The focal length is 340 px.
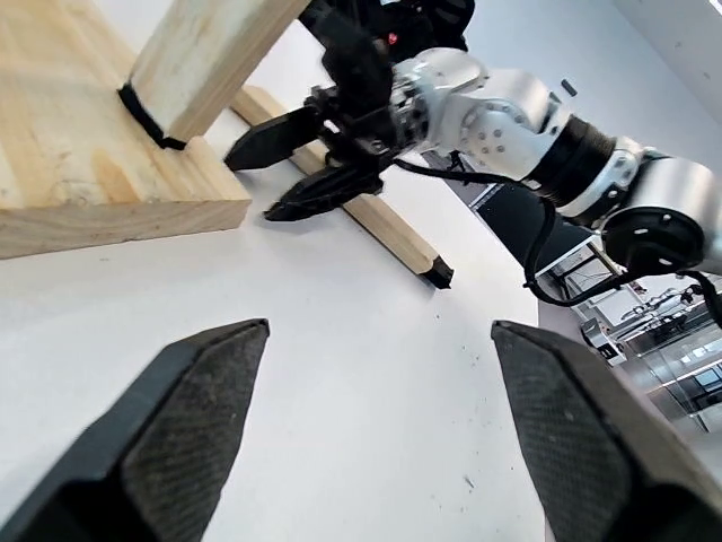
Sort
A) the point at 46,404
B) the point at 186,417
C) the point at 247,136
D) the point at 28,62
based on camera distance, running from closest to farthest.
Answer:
the point at 186,417, the point at 46,404, the point at 28,62, the point at 247,136

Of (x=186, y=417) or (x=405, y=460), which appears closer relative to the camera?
(x=186, y=417)

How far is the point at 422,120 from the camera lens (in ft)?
0.861

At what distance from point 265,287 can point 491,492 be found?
8.02 inches

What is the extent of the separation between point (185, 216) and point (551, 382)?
0.597 feet

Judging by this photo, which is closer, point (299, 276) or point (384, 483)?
point (384, 483)

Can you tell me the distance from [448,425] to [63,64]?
0.999ft

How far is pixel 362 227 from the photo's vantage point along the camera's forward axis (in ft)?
1.118

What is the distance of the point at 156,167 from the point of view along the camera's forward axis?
0.555ft

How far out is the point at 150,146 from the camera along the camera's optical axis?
176mm

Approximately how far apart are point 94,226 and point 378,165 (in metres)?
0.184

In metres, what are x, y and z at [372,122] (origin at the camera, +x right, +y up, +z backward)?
(0.000, 0.123, -0.241)

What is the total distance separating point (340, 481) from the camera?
167mm

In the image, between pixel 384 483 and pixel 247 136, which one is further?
pixel 247 136

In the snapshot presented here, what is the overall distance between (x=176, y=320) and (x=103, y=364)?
3.5 cm

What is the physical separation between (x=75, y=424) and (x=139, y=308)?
0.172 feet

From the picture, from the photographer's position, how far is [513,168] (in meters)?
0.278

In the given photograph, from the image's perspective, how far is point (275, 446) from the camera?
15.6cm

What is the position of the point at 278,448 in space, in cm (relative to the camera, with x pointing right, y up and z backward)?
(-4.3, -6.9, -15.6)

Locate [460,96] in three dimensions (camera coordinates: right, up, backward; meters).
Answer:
(0.066, 0.150, -0.255)

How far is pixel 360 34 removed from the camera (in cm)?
20.3

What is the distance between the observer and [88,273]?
5.72 inches

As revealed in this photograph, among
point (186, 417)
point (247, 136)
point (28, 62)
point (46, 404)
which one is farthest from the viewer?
point (247, 136)
